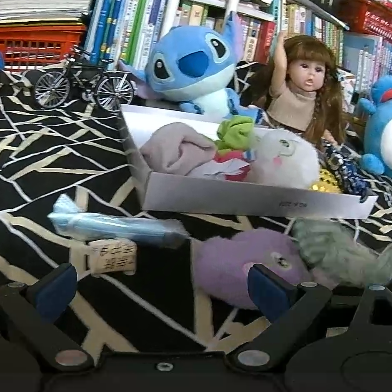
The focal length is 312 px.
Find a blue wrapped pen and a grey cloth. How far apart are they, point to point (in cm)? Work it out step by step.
Blue wrapped pen: at (117, 223), depth ≈ 19.3 cm
Grey cloth: at (179, 147), depth ≈ 27.0 cm
Offset in the image plane ≈ 7.3 cm
Depth offset = 27.0 - 19.3 = 7.7 cm
Total distance = √(offset in the image plane² + depth offset²) = √(7.3² + 7.7²) = 10.6 cm
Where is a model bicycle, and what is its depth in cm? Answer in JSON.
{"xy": [83, 84], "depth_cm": 50.4}
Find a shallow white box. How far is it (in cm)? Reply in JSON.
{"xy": [249, 203], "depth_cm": 28.4}
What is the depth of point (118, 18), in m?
0.496
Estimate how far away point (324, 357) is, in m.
0.052
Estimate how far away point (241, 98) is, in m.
0.609
